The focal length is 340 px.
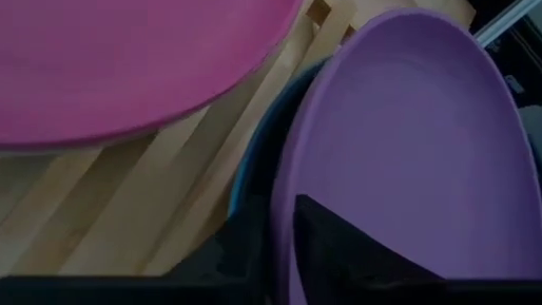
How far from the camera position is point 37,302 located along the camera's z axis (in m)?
0.03

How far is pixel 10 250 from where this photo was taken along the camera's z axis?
11.7cm

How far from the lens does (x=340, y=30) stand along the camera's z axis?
8.25 inches

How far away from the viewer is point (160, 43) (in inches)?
4.91

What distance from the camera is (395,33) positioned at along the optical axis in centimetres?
15.5

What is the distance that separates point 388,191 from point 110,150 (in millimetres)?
129

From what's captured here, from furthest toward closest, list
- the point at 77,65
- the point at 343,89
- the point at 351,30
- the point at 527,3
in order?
the point at 527,3 > the point at 351,30 > the point at 343,89 > the point at 77,65

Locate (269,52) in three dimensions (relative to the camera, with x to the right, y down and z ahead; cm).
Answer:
(-0.1, -3.4, 11.5)

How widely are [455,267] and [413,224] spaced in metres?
0.04

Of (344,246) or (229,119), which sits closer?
(344,246)

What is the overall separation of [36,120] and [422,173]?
172 millimetres

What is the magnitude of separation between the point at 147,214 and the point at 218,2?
9.3 cm

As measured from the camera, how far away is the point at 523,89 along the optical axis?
65.3 centimetres

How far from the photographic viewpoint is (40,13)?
11.1 cm

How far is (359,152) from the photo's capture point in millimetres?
156

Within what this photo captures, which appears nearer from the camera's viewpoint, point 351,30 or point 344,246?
point 344,246

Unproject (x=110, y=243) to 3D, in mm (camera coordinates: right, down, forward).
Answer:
(-65, 37, 135)

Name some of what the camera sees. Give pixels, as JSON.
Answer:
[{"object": "blue plate", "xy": [251, 174]}]
